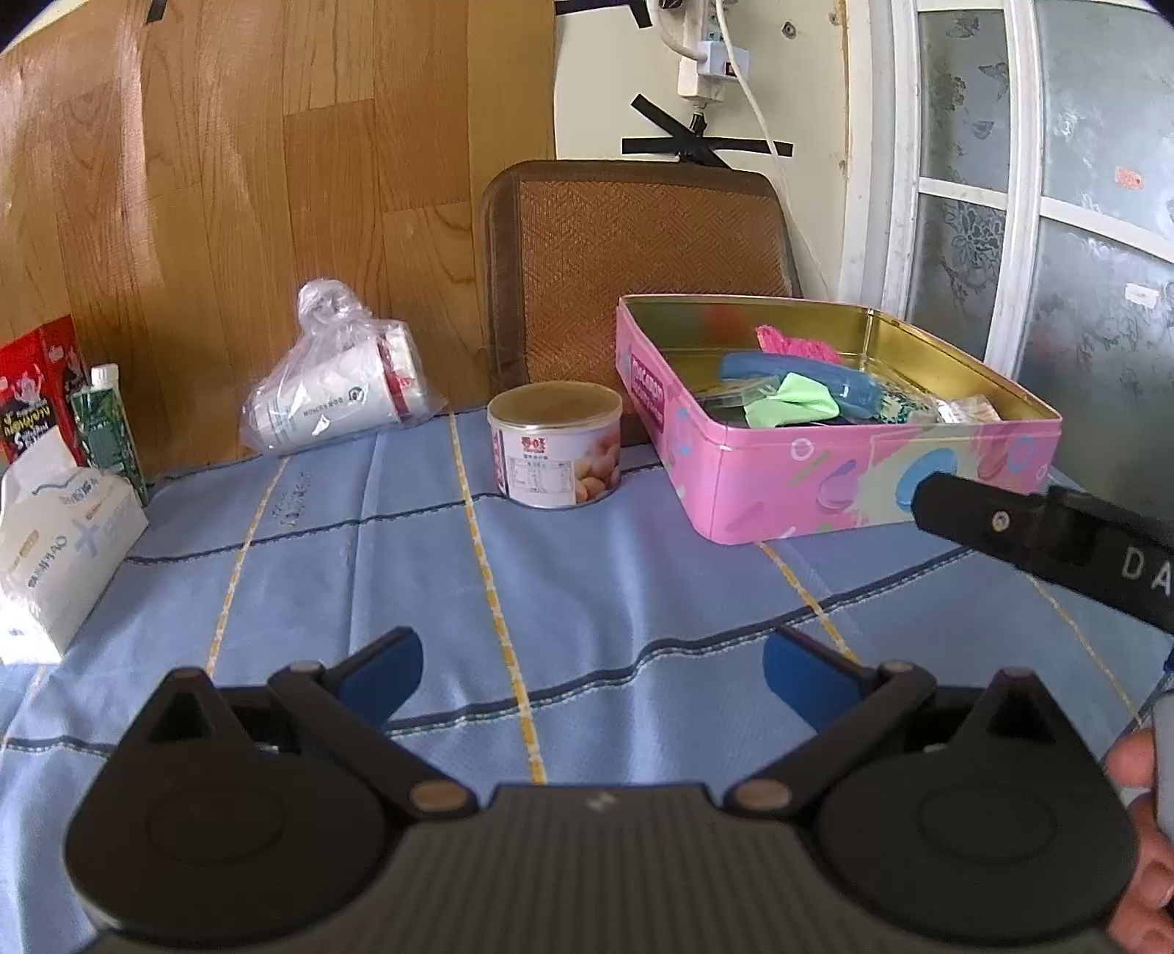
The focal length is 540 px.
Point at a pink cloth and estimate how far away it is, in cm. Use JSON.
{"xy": [776, 336], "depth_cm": 44.9}
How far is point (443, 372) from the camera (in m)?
0.518
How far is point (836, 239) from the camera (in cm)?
63.2
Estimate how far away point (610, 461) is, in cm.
32.6
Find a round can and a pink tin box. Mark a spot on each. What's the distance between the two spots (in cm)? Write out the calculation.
Round can: pixel (556, 432), depth ≈ 29.9 cm
Pink tin box: pixel (743, 485), depth ≈ 26.8 cm
Difference in the image plane ≈ 10.1 cm
Depth difference = 29.9 − 26.8 = 3.1 cm
Total distance = √(difference in the image plane² + depth difference²) = √(10.1² + 3.1²) = 10.6 cm
